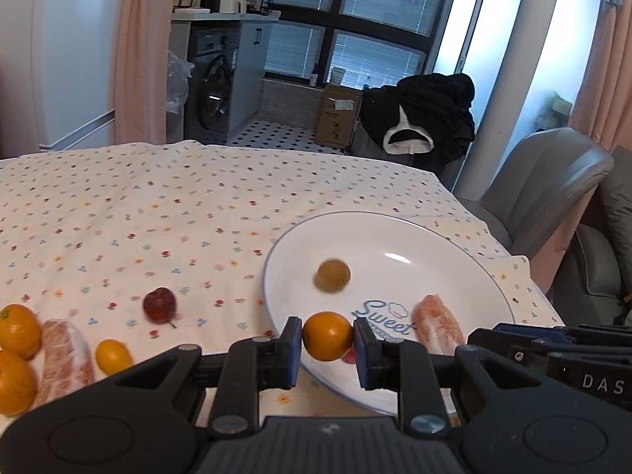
**Which should a helper touch first if told to work through the objects from left to right in this photo, the dark red fruit at (159, 304) or the small orange at (328, 333)? Format: JSON**
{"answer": "the dark red fruit"}

**Someone behind the camera has a finger on the blurred brown round fruit at (333, 276). Should I tell them to slide it right or left to reach the kumquat? Format: JSON**
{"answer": "left"}

**Which side edge of the frame is the peeled pomelo segment farthest from: right or left? Format: JSON**
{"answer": "left"}

**If a tool sweeps the kumquat rightward in the camera image, does the kumquat get closer to the blurred brown round fruit at (333, 276)? Format: JSON**
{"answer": "yes"}

**A tight bounding box around the small orange at (328, 333) must grow to also include the dark red fruit at (159, 304). Which side edge has to be pushed outward, the right or left one? Format: JSON**
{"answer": "left"}

**Reading the photo row by row from the top, which of the blurred brown round fruit at (333, 276) or the kumquat would you reach first? Format: JSON**
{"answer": "the blurred brown round fruit"}

